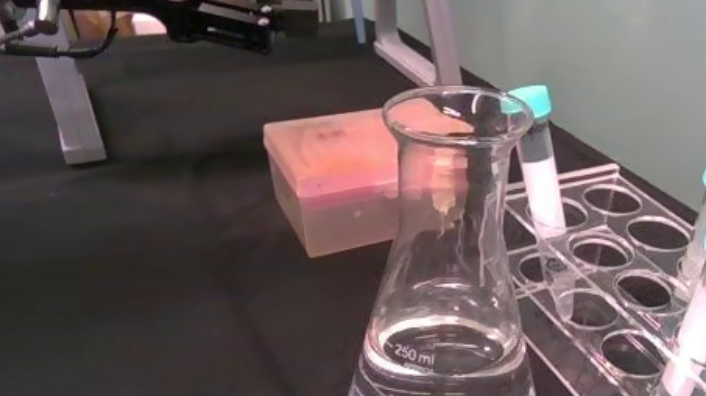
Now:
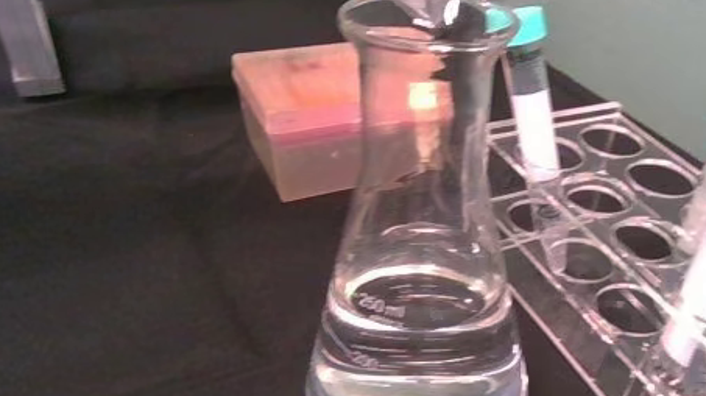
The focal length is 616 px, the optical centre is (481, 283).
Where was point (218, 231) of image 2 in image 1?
[253, 286]
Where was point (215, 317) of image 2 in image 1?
[253, 365]
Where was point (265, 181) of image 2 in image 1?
[293, 238]
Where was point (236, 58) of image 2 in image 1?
[267, 127]
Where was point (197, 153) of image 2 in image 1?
[229, 213]
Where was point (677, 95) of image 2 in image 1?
[673, 145]
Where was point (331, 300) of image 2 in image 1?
[367, 349]
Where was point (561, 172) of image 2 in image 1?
[567, 229]
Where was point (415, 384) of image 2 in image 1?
out of view
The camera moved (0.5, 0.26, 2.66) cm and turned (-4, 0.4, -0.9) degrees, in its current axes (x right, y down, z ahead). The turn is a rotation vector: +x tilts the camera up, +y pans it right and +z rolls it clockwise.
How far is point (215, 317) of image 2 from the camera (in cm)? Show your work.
Match in image 1: (253, 365)
Lens distortion: small
Without the rotation = (253, 365) rotated by (4, -0.4, 0.9) degrees = (249, 318)
Disparity in x = 249 − 215 = 34 px
Pixels from centre = 249 − 481 = -232 px
Depth = (focal length × move right − pixels from centre × move ahead) ÷ disparity = (616 × 0.5 − (-232) × 2.66) ÷ 34 = (308 − (-617.12)) ÷ 34 = 925.12 ÷ 34 = 27.2 cm
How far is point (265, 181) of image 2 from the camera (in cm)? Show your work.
Match in image 1: (293, 238)
Lens distortion: small
Without the rotation = (293, 238) rotated by (4, -0.4, 0.9) degrees = (288, 191)
Disparity in x = 288 − 265 = 23 px
Pixels from centre = 288 − 481 = -193 px
Depth = (focal length × move right − pixels from centre × move ahead) ÷ disparity = (616 × 0.5 − (-193) × 2.66) ÷ 23 = (308 − (-513.38)) ÷ 23 = 821.38 ÷ 23 = 35.7 cm
